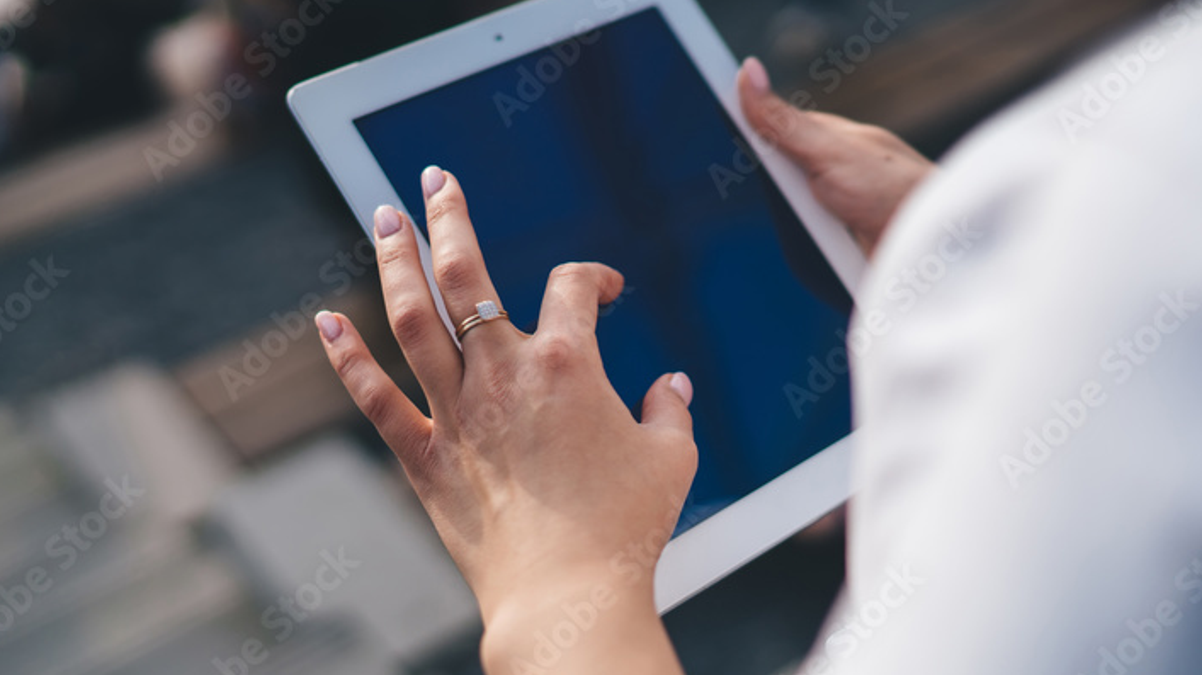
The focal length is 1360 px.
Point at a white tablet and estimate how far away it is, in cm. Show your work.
Location: (636, 204)
Edges: (463, 26), (845, 495)
Apparent size = sqrt((845 - 463)^2 + (495 - 26)^2) = 605 px
True size ≈ 21.5 cm
Depth = focal length * true size / apparent size = 1360 * 21.5 / 605 = 48.3 cm
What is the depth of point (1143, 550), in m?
0.225
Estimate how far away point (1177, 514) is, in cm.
22.4
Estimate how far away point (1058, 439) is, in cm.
23.0
